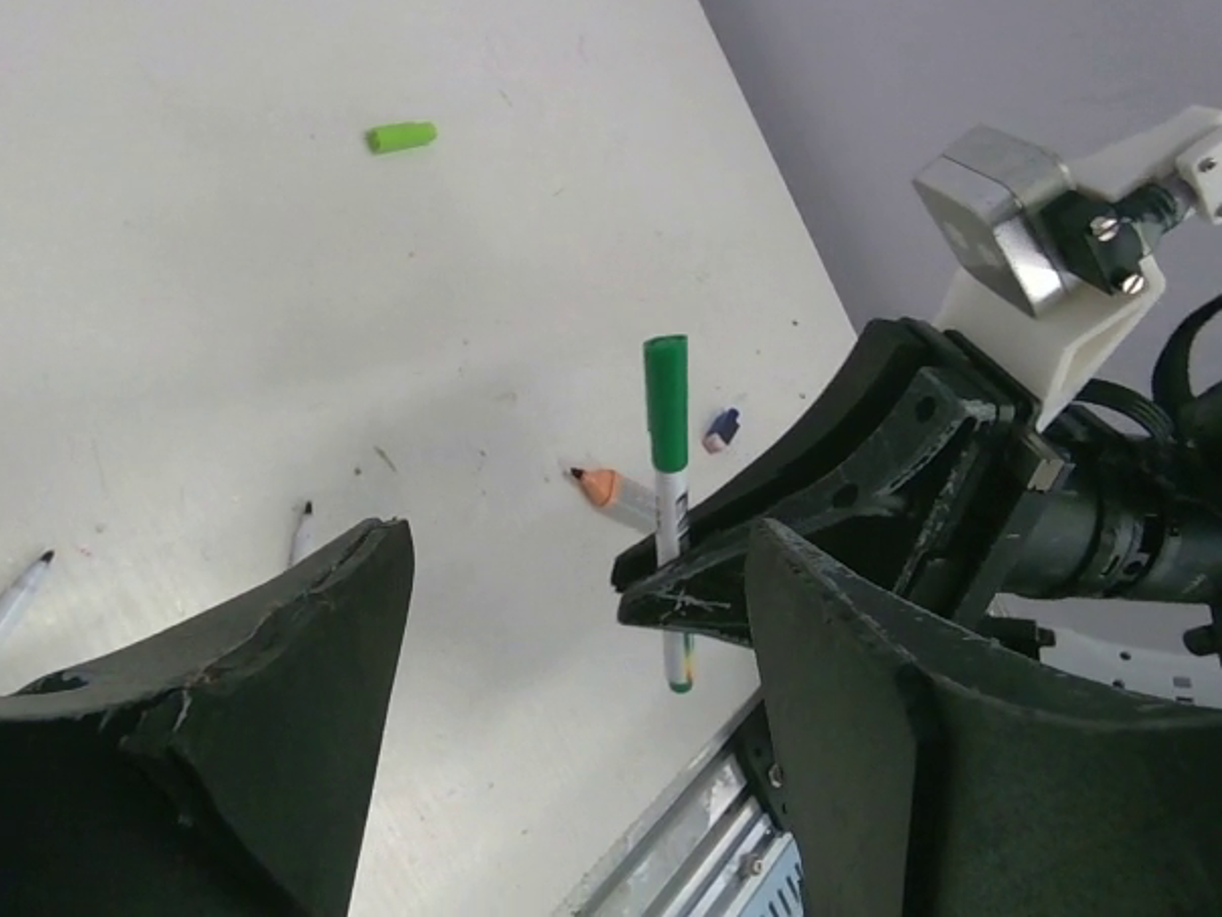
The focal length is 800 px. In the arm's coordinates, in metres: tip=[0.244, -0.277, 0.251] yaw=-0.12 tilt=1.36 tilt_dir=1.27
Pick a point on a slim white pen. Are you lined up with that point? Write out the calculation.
Slim white pen: pixel (5, 612)
Going straight down, the gripper lands at: (213, 663)
Offset right in the image ≈ -0.074 m
Offset up in the image ≈ 0.009 m
Image right, in the arm's axes = (cos(yaw), sin(yaw)) = (cos(-0.12), sin(-0.12)) = (0.993, -0.120)
Image up, in the arm's axes = (-sin(yaw), cos(yaw)) = (0.120, 0.993)
Move = offset right · image right + offset up · image up = -0.074 · (0.993, -0.120) + 0.009 · (0.120, 0.993) = (-0.072, 0.018) m
Goal = tip + move = (0.244, -0.277) + (-0.072, 0.018) = (0.172, -0.259) m
Distance to move = √((-0.072)² + 0.018²) = 0.074 m
Lined up (within 0.02 m)? 0.074 ≥ 0.02, so no
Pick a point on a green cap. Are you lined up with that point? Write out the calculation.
Green cap: pixel (666, 351)
Going straight down, the gripper lands at: (213, 663)
Offset right in the image ≈ 0.045 m
Offset up in the image ≈ 0.064 m
Image right, in the arm's axes = (cos(yaw), sin(yaw)) = (cos(-0.12), sin(-0.12)) = (0.993, -0.120)
Image up, in the arm's axes = (-sin(yaw), cos(yaw)) = (0.120, 0.993)
Move = offset right · image right + offset up · image up = 0.045 · (0.993, -0.120) + 0.064 · (0.120, 0.993) = (0.052, 0.058) m
Goal = tip + move = (0.244, -0.277) + (0.052, 0.058) = (0.296, -0.219) m
Distance to move = √(0.052² + 0.058²) = 0.078 m
Lined up (within 0.02 m)? 0.078 ≥ 0.02, so no
